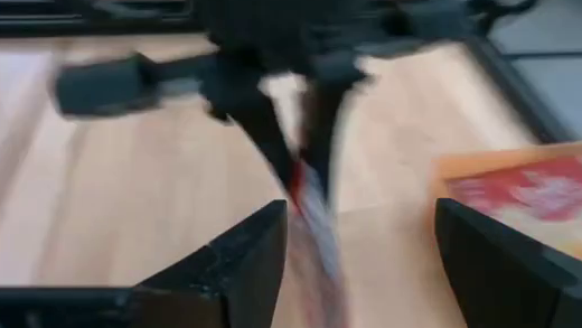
<question>Does the popcorn bag at x=568, y=193 lie on the left-hand or right-hand side of the gripper? Format: JSON</question>
<answer>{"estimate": "right"}</answer>
<question>How far does the hand need to go straight ahead to be even with the popcorn bag at x=568, y=193? Answer in cm. Format: JSON</question>
<answer>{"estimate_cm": 17.1}</answer>
